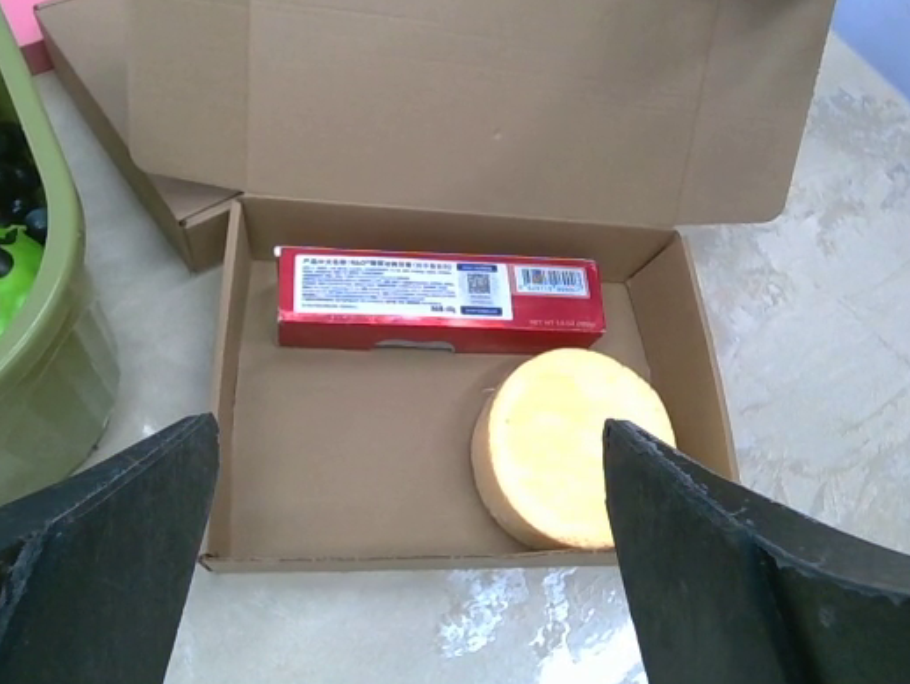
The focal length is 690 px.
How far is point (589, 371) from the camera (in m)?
0.377
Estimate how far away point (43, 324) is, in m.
0.210
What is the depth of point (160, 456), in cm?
11.7
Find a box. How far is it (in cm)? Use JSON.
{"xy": [85, 21], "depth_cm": 40.2}
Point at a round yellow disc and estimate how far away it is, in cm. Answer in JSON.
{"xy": [536, 436], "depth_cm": 35.6}
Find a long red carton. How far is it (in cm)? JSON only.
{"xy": [357, 299], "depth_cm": 36.8}
